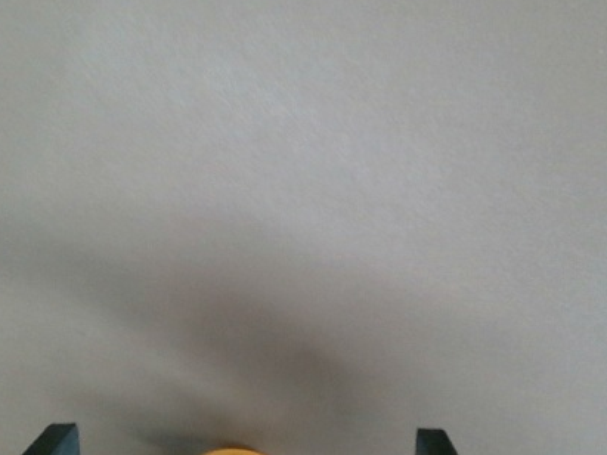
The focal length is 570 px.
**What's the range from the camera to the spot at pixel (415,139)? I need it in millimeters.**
approximately 249 mm

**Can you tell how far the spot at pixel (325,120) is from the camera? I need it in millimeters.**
approximately 248 mm

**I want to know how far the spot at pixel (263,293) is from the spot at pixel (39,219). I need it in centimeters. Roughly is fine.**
approximately 10 cm

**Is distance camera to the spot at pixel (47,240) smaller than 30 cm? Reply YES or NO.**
YES

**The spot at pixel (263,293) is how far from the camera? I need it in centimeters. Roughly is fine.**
approximately 25 cm

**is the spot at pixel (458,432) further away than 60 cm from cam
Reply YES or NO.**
NO

